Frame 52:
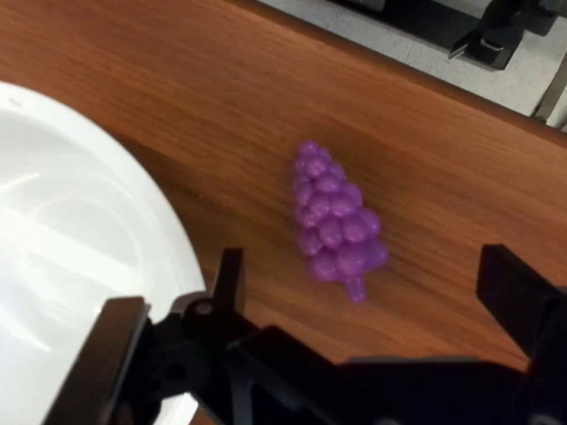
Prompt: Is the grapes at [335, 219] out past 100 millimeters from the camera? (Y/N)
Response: Y

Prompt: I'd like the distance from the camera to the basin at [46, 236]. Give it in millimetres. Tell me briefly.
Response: Roughly 268 millimeters.

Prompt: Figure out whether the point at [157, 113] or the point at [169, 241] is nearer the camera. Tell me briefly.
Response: Going with the point at [169, 241].

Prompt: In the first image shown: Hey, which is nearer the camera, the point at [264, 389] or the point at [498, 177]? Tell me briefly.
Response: Going with the point at [264, 389].

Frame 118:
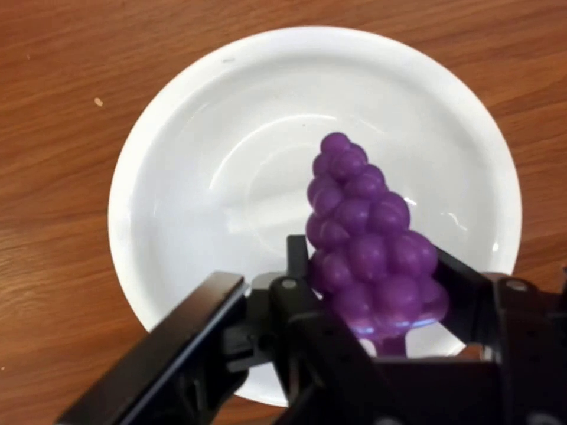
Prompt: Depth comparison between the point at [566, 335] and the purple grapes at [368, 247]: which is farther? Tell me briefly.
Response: The farther one is the purple grapes at [368, 247].

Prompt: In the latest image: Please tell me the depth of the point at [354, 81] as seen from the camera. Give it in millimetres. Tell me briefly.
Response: 214 millimeters, roughly.

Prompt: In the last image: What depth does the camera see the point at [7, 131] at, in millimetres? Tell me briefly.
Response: It's 281 millimeters away.

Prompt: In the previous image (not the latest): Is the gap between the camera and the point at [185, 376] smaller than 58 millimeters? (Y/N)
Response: N

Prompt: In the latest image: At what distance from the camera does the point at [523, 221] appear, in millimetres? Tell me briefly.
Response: Around 285 millimeters.

